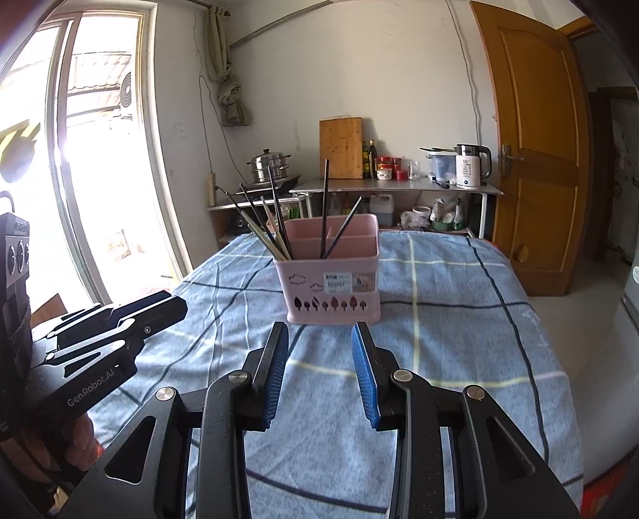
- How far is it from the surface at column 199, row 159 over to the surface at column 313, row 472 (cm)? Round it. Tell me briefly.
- Straight line: 176 centimetres.
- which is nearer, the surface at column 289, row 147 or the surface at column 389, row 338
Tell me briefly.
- The surface at column 389, row 338 is nearer the lens.
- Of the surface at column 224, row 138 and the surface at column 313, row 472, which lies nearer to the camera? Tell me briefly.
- The surface at column 313, row 472, it seems.
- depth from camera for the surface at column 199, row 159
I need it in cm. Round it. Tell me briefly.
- It's about 143 centimetres away.
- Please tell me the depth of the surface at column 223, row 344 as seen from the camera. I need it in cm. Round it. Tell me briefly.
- It's roughly 35 centimetres from the lens.
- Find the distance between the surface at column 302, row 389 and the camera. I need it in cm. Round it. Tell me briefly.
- Close to 27 centimetres.
